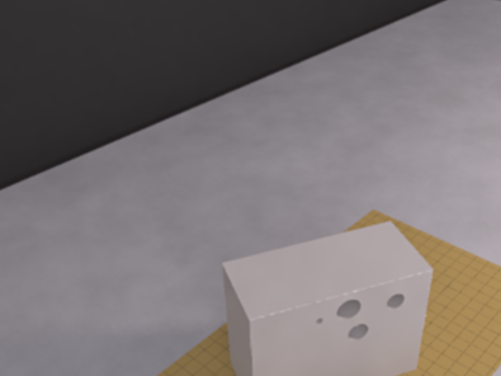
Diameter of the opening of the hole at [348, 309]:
19 mm
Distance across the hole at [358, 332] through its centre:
17 mm
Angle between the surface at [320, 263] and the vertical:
90 degrees
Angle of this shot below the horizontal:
33 degrees
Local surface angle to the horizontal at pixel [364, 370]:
90 degrees
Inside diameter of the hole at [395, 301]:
15 mm
